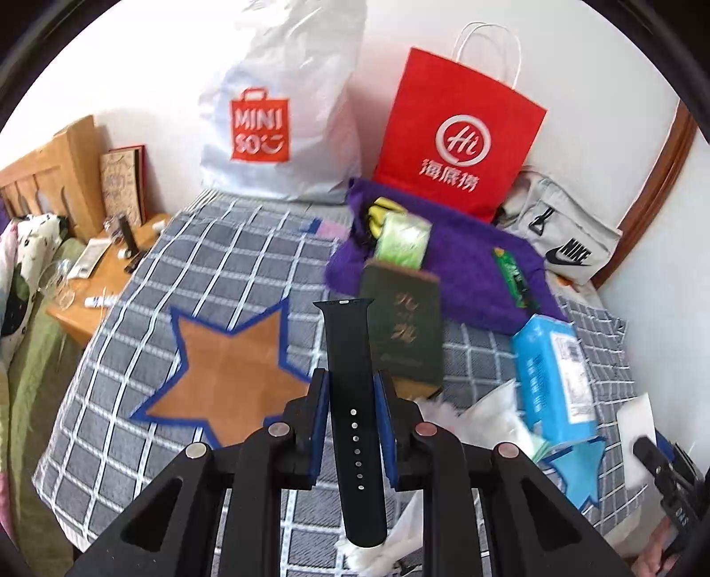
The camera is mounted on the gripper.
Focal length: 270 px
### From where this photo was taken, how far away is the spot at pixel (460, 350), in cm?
28.9 centimeters.

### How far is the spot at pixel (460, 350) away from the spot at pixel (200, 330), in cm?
27.5 centimeters.

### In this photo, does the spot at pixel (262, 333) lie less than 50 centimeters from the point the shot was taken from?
Yes.

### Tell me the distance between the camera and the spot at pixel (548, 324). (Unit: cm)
26.6 centimeters.

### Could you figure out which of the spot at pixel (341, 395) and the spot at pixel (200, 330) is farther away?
The spot at pixel (200, 330).

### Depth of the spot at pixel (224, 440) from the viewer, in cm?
18.6 centimeters.

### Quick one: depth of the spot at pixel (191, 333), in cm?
23.1 centimeters.

